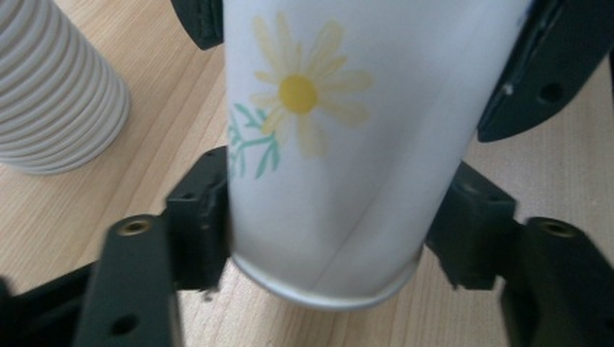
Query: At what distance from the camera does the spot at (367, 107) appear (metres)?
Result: It's roughly 0.044 metres from the lens.
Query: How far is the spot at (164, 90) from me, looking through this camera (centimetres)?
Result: Looks like 18.1 centimetres.
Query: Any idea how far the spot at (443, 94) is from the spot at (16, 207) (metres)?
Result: It comes to 0.199 metres.
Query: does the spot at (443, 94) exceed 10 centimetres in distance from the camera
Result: no
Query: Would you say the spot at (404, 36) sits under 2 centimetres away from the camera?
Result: no
